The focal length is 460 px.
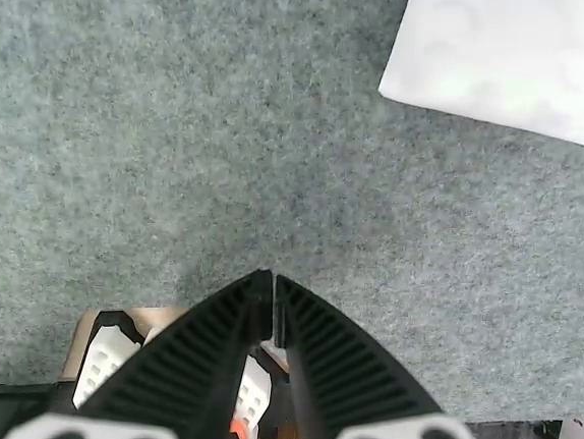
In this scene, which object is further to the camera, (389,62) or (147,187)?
(147,187)

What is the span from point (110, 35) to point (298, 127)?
0.083 metres

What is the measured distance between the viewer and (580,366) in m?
0.250

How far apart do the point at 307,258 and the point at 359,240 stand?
1.07 inches

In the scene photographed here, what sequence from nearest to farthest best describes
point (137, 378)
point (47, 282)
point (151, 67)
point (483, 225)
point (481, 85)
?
point (137, 378), point (481, 85), point (151, 67), point (483, 225), point (47, 282)

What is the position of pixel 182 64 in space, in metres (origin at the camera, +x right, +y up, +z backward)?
(-0.044, 0.063, -0.186)

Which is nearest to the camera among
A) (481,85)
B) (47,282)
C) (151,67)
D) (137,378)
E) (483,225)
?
(137,378)

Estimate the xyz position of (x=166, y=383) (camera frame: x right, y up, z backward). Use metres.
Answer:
(-0.024, -0.031, -0.089)

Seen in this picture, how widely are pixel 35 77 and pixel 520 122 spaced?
0.647 feet

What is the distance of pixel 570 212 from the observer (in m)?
0.207

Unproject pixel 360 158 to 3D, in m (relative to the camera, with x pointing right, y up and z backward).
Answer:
(0.030, 0.027, -0.200)

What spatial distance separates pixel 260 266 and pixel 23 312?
0.444 ft

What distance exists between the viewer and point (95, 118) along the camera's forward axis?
200mm

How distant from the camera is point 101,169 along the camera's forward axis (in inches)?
8.31

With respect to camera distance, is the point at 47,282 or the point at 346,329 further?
the point at 47,282

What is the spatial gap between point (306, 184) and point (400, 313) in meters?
0.087

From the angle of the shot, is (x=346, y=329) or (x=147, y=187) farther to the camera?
(x=147, y=187)

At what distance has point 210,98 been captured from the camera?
19.2 centimetres

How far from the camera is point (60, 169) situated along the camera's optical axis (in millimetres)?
213

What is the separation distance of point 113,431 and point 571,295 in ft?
0.752

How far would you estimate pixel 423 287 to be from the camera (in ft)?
0.758

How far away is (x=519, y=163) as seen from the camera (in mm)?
197

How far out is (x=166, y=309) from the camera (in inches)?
9.81
